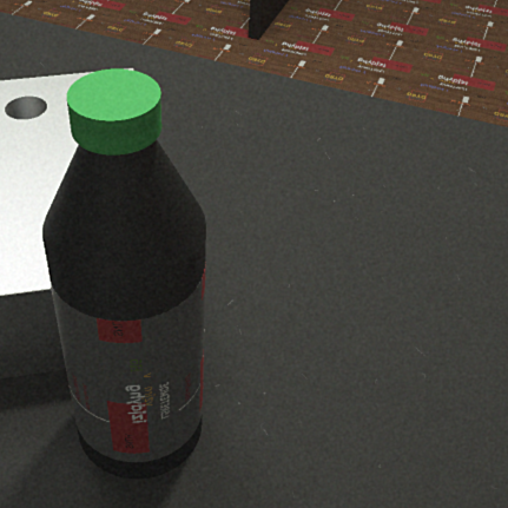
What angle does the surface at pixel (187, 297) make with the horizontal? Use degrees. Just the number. 89
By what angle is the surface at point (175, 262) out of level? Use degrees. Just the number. 66
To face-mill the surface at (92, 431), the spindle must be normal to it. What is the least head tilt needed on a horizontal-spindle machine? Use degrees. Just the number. 0
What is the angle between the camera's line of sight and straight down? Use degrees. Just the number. 46
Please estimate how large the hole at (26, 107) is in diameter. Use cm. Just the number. 2.6
